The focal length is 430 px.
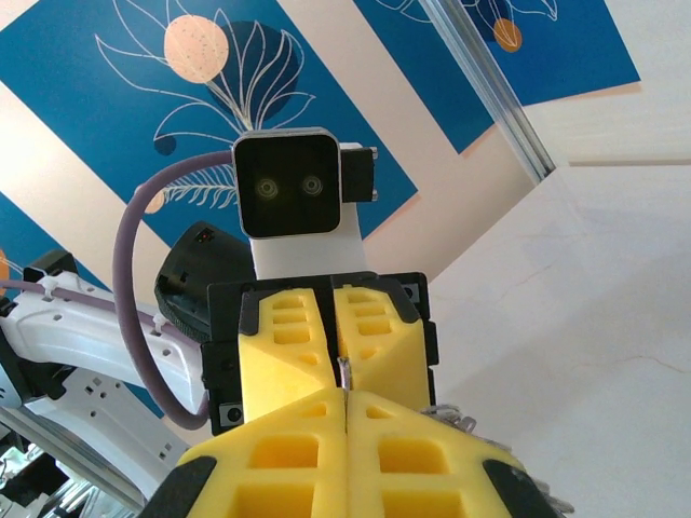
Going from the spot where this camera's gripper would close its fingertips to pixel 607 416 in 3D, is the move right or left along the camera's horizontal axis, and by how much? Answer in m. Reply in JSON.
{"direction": "right", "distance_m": 0.244}

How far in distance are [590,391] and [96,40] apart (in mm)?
826

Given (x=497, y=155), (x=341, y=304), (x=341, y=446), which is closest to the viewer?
(x=341, y=446)

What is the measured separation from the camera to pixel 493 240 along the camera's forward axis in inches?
30.21

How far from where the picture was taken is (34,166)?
0.669 m

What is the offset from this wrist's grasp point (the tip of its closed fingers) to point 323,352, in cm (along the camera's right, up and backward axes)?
(-0.7, 0.8, -2.1)

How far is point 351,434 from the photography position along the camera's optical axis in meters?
0.070

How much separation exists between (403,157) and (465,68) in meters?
0.205

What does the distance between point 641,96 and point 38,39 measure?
88.8cm

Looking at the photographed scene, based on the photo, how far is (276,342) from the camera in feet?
0.407

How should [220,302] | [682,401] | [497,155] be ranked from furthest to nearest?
[497,155] > [682,401] > [220,302]

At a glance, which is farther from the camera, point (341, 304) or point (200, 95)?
point (200, 95)

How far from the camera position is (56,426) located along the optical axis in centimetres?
65.4

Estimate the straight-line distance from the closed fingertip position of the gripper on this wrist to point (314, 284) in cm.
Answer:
8.5

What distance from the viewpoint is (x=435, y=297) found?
29.46 inches

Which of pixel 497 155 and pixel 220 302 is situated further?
pixel 497 155

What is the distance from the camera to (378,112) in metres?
0.783

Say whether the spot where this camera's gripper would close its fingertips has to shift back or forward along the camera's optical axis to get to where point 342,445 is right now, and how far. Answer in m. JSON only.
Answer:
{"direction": "back", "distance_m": 0.027}

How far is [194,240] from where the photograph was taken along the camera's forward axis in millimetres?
256

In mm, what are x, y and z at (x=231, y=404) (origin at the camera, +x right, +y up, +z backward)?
(-48, -62, -180)

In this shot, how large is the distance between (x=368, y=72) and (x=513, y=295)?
0.464 metres

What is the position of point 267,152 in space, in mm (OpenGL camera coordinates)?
(-30, 42, -166)

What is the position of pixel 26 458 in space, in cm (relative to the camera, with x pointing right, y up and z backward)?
(-82.2, -51.7, -109.0)

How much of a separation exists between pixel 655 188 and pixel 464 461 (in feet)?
2.237

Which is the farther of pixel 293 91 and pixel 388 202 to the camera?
pixel 388 202

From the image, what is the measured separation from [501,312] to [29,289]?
0.547m

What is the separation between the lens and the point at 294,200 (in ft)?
0.570
